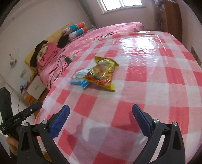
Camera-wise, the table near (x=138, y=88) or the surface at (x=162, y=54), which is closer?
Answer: The table near (x=138, y=88).
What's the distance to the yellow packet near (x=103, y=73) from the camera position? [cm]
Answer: 20.0 cm.
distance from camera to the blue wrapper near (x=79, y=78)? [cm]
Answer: 22.8 cm.
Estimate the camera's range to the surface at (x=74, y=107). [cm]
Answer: 19.9 cm.
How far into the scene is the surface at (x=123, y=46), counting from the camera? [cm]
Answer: 31.2 cm.
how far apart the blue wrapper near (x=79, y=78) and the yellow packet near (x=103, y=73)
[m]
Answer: 0.077 m.
